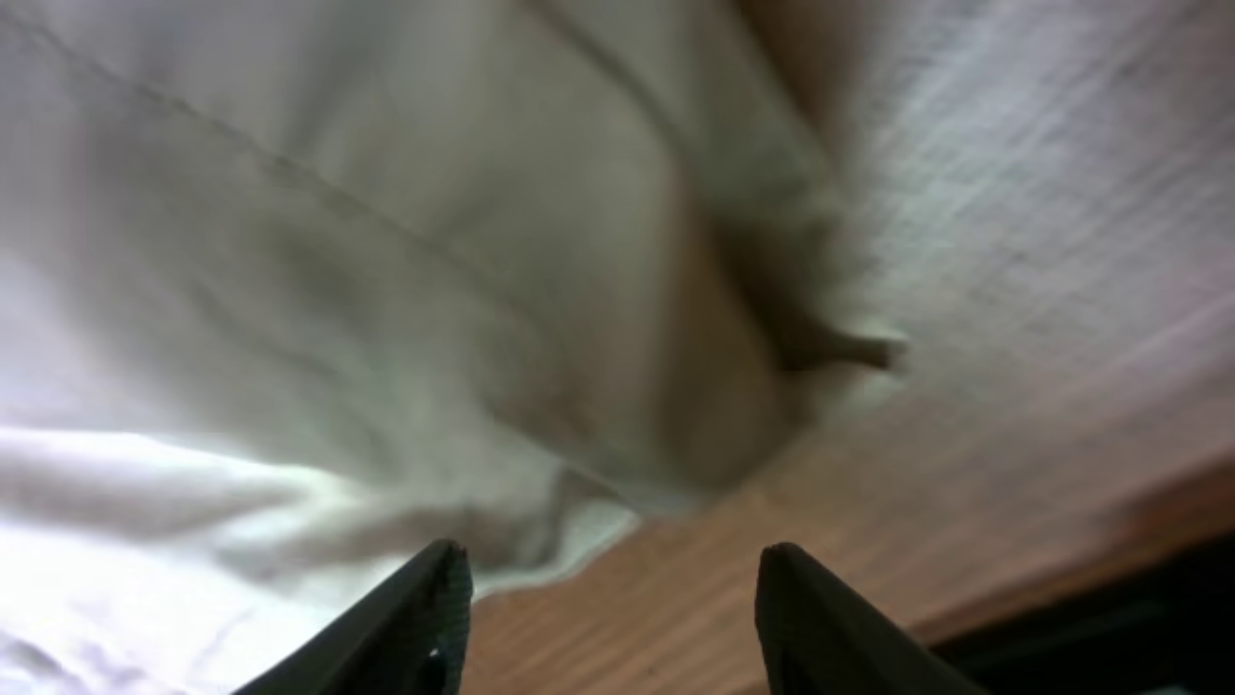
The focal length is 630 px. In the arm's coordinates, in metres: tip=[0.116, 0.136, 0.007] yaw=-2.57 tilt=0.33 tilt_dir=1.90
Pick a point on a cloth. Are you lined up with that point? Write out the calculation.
Cloth: at (413, 238)
Where the gripper would land: (620, 473)
Offset right in the picture ≈ -0.028 m
Offset up in the picture ≈ 0.044 m
Picture right, in the arm's axes = (cos(yaw), sin(yaw)) = (cos(-2.57), sin(-2.57)) = (-0.841, -0.541)
Picture up, in the arm's axes = (-sin(yaw), cos(yaw)) = (0.541, -0.841)
Move = offset right · picture right + offset up · picture up = -0.028 · (-0.841, -0.541) + 0.044 · (0.541, -0.841) = (0.047, -0.022) m
Target = tip + move = (0.116, 0.136) + (0.047, -0.022) = (0.163, 0.114) m
Distance to move = √(0.047² + (-0.022)²) = 0.052 m
Lined up (within 0.02 m)? 0.052 ≥ 0.02, so no
